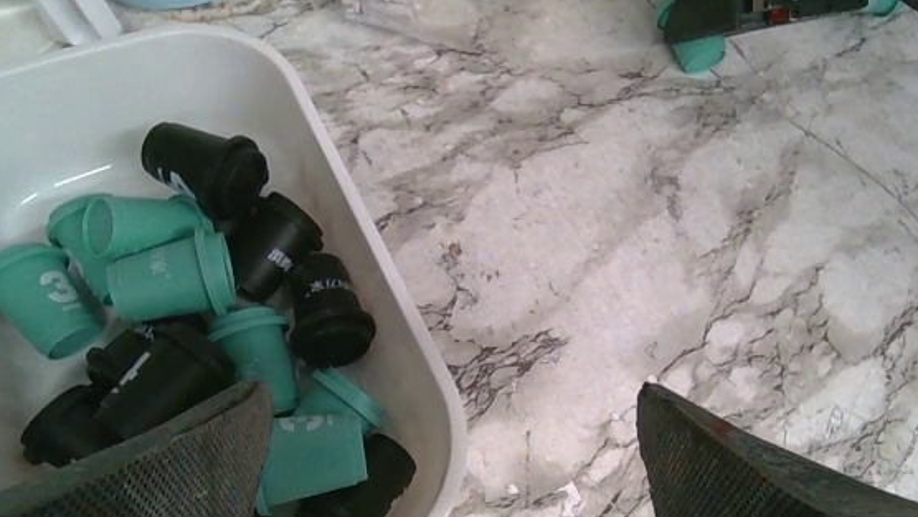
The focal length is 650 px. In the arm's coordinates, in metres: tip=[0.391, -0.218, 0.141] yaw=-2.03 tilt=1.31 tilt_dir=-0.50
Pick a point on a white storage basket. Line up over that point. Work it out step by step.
White storage basket: at (365, 227)
Going straight down, the gripper lands at: (408, 483)
Gap right in the image ≈ -0.021 m
Gap up in the image ≈ 0.087 m
Image right, in the arm's axes = (cos(yaw), sin(yaw)) = (cos(-2.03), sin(-2.03)) = (-0.443, -0.896)
Image up, in the arm's axes = (-sin(yaw), cos(yaw)) = (0.896, -0.443)
Move = gap right × image right + gap up × image up = -0.021 × (-0.443, -0.896) + 0.087 × (0.896, -0.443) = (0.087, -0.020) m
Goal = tip + move = (0.391, -0.218) + (0.087, -0.020) = (0.478, -0.238) m
Length of the move = √(0.087² + (-0.020)²) = 0.089 m
Lined up already (within 0.02 m)? 0.089 ≥ 0.02, so no
